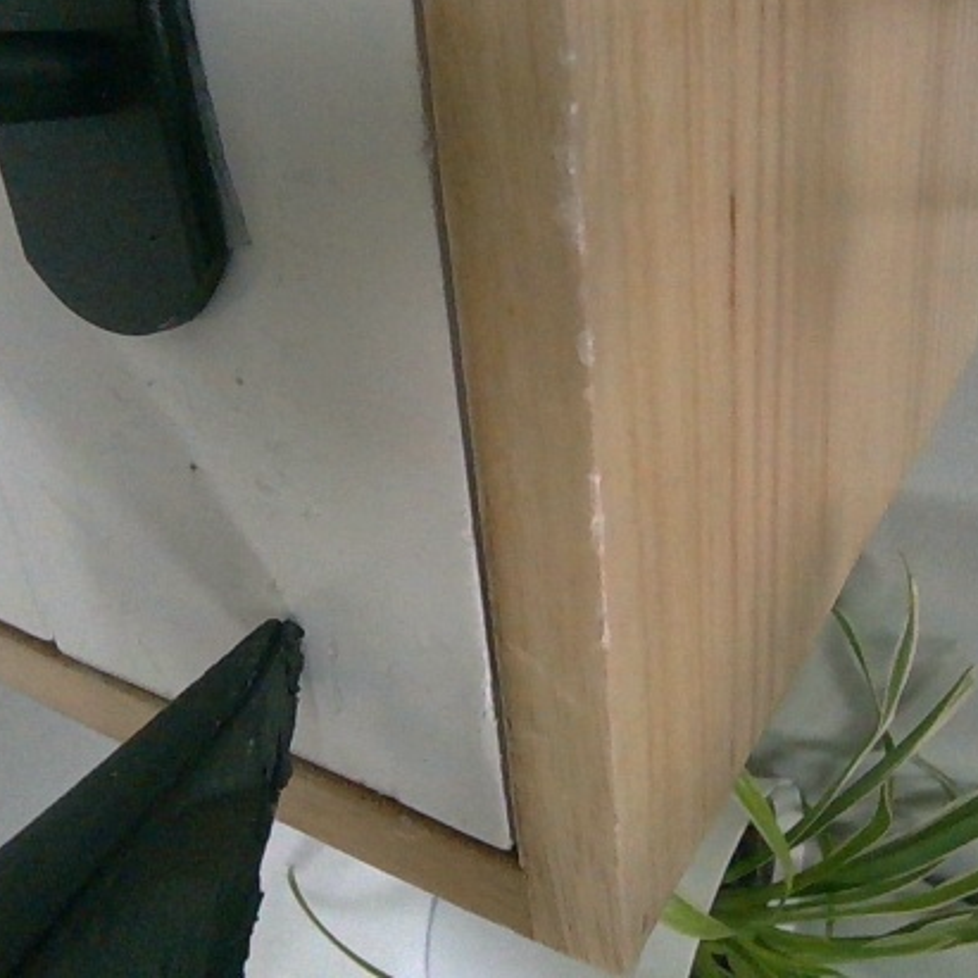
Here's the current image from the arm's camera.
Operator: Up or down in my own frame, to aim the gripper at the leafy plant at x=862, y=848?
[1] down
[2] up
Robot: 1
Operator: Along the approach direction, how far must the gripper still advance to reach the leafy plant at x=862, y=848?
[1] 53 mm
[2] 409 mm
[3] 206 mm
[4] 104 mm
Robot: 3
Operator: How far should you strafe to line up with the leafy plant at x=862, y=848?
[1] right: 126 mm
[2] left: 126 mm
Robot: 1
